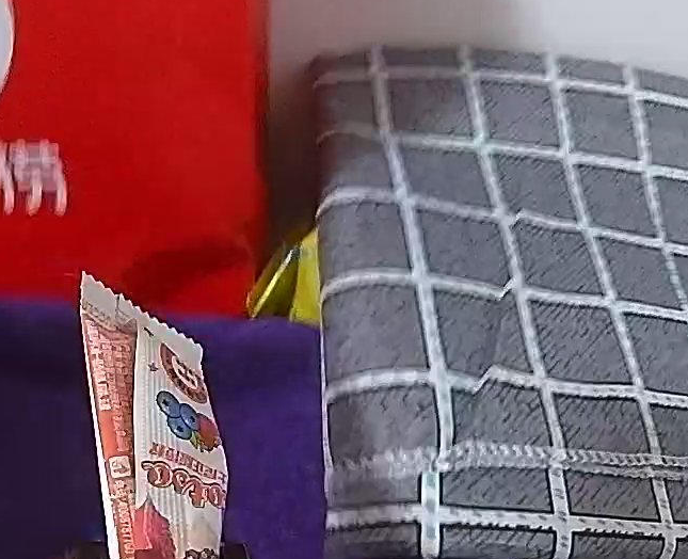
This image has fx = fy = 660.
Relative to the camera, the surface at (x=520, y=408) sits at a depth of 20.2 cm.
Looking at the surface at (x=361, y=78) and the surface at (x=283, y=425), what sits nearer the lens is the surface at (x=283, y=425).
Seen from the camera, the surface at (x=585, y=304) lies at a depth of 24.1 cm.
